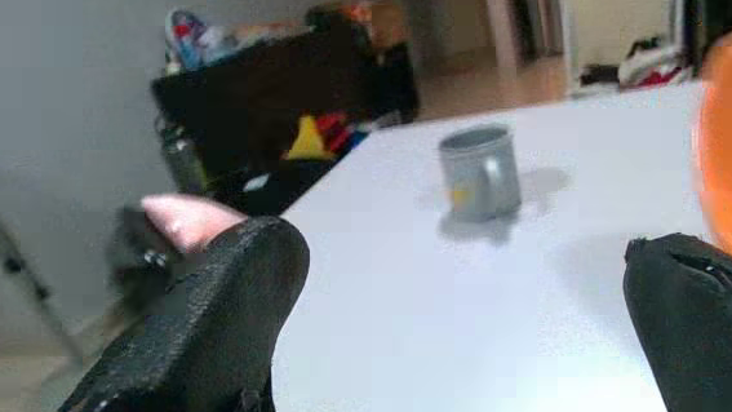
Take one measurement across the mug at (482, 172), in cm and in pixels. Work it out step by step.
Real size ≈ 7.4 cm
Endpoints: (445, 181), (516, 165)
Size in the image = √((516 − 445)² + (181 − 165)²) = 73 px
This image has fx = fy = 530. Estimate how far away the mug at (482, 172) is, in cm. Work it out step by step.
Distance = focal length × real size / size in the image = 530 × 7.4 / 73 = 53.7 cm
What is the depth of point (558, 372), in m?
0.34
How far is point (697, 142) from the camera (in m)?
0.24
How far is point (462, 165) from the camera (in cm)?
52.7
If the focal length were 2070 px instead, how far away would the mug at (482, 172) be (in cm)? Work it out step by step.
Distance = focal length × real size / size in the image = 2070 × 7.4 / 73 = 209.8 cm
